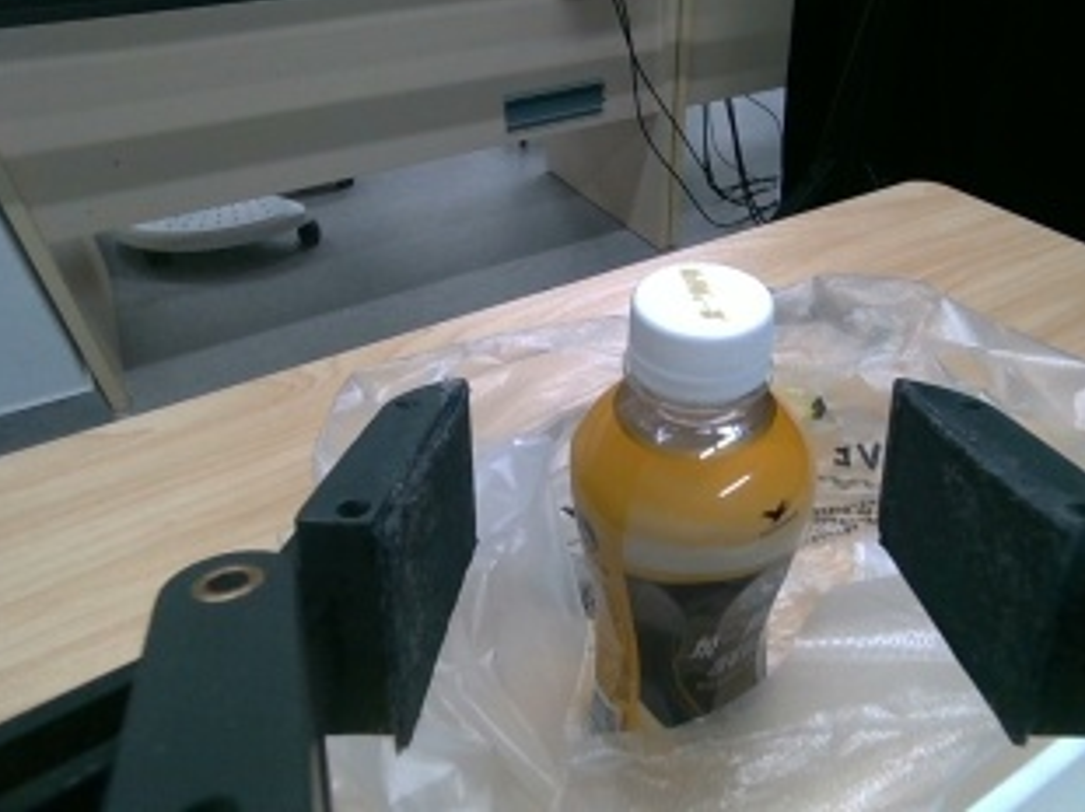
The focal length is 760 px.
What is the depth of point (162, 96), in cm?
114.2
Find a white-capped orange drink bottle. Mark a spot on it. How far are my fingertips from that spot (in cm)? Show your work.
Where the fingertips would meet: at (664, 442), depth ≈ 11.4 cm
White-capped orange drink bottle: at (694, 512), depth ≈ 16.0 cm
Forward = object depth - fingertip depth = 16.0 - 11.4 = 4.6 cm
Right of the fingertips ≈ 1.0 cm
Down from the fingertips ≈ 1.8 cm
Straight-line distance = √(forward² + right² + down²) = √(4.6² + 1.0² + 1.8²) = 5.0 cm
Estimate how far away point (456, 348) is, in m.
0.290
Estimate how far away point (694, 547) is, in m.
0.162
